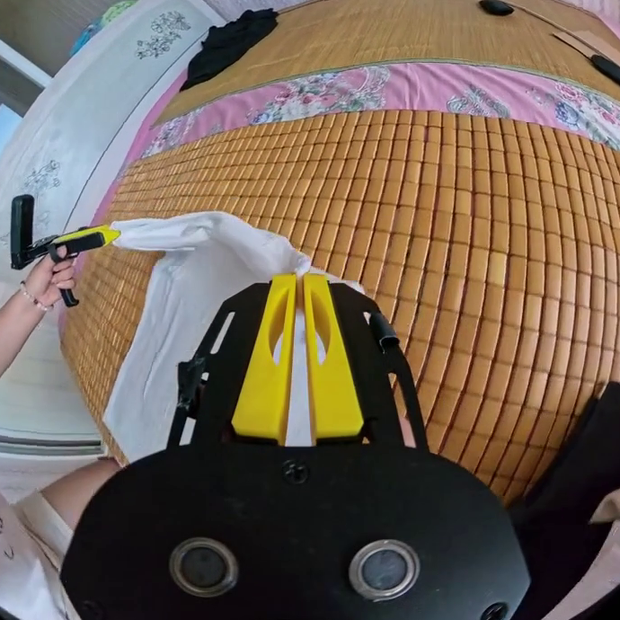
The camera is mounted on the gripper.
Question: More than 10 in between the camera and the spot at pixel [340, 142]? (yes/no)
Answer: yes

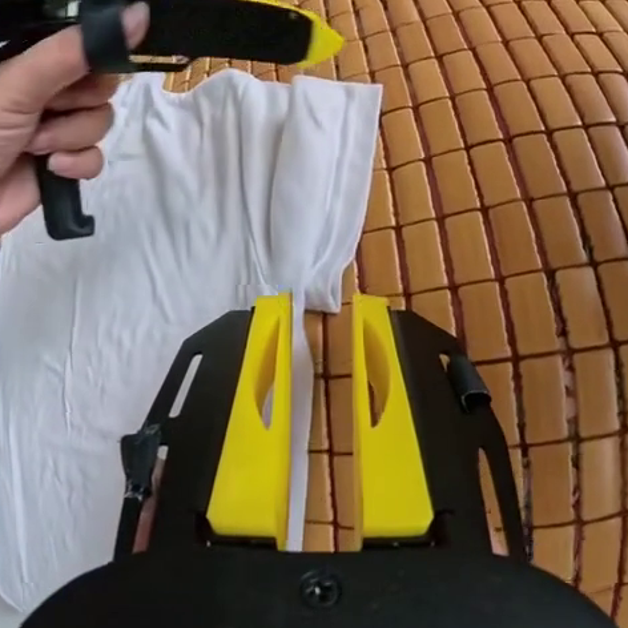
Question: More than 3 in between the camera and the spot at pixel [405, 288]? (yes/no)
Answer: yes

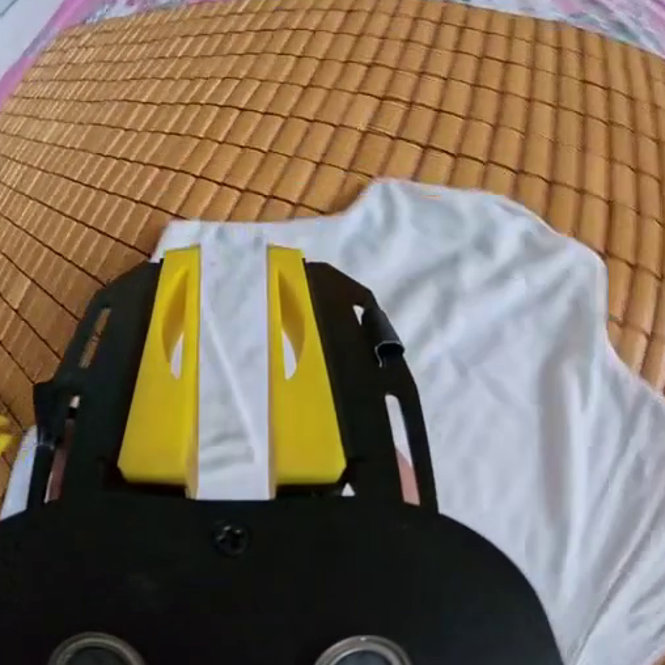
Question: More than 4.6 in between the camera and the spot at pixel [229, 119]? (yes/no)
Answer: yes

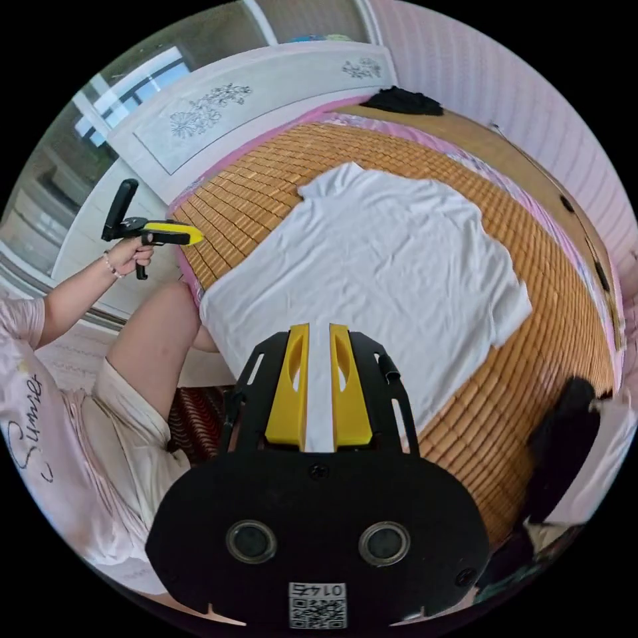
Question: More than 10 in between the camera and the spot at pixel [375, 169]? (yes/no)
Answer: yes

